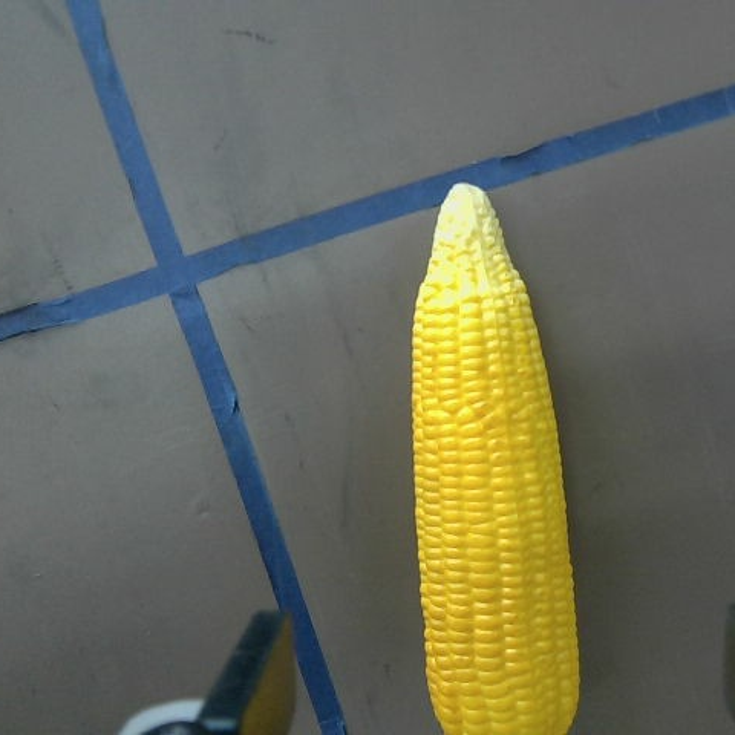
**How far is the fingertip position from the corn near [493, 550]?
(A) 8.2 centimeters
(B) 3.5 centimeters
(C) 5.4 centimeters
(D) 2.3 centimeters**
C

